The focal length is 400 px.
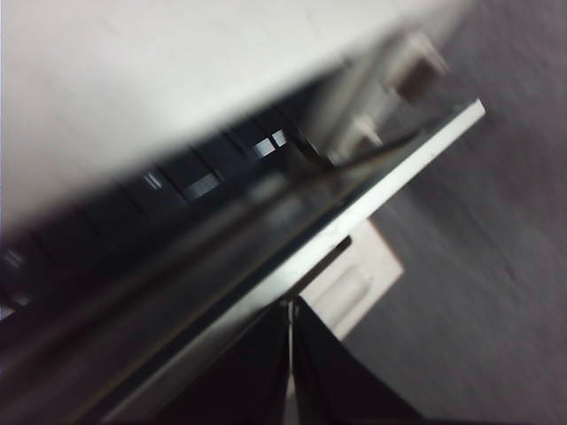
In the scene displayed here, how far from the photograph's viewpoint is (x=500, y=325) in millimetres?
345

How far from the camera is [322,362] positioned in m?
0.08

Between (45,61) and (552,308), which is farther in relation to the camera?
(552,308)

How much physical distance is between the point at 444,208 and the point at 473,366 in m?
0.14

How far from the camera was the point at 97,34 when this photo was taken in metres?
0.12

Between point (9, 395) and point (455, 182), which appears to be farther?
point (455, 182)

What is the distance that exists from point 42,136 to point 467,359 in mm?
332

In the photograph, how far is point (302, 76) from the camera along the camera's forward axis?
13.9cm

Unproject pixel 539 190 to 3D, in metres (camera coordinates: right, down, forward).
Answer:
(0.264, -0.023, 0.428)

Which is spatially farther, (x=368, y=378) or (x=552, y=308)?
(x=552, y=308)

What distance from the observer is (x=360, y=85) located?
0.727ft

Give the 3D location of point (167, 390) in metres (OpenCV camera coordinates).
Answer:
(-0.032, 0.047, 0.107)

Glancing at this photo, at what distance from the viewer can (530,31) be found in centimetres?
55.8

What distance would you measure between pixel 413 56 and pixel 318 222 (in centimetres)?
13.6

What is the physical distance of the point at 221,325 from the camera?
0.370ft

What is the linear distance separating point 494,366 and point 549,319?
79 millimetres

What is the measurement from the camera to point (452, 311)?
340 mm
